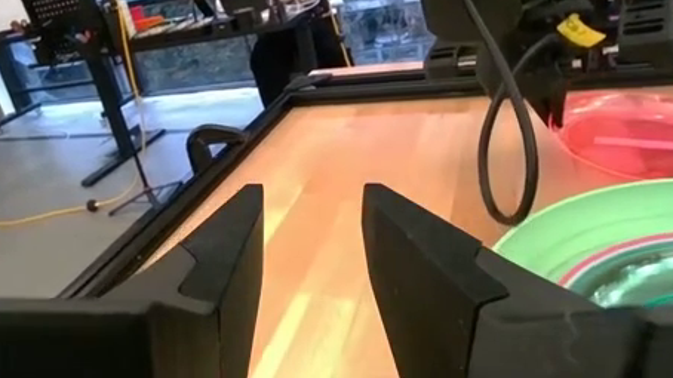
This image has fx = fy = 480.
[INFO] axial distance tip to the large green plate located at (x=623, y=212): 14.6 cm
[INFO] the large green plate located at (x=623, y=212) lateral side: right
